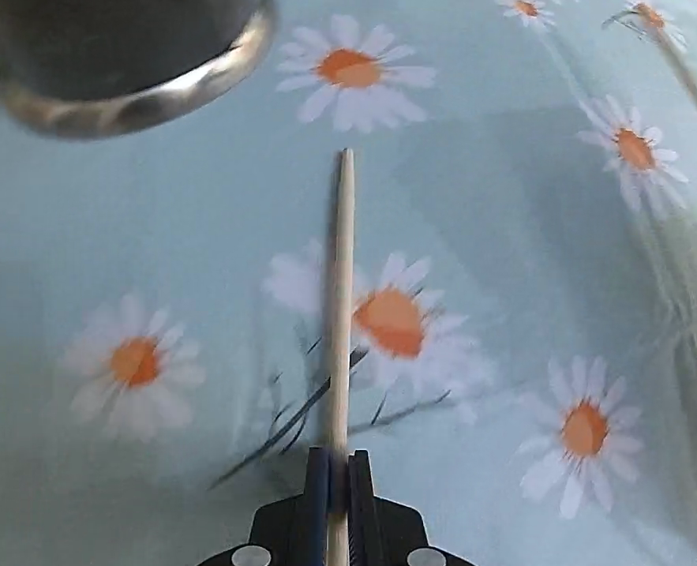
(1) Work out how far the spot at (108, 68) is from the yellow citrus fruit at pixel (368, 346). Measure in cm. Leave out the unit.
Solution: Not in the image
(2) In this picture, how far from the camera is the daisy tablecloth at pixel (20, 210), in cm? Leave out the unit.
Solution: 13.4
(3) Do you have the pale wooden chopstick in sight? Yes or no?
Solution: Yes
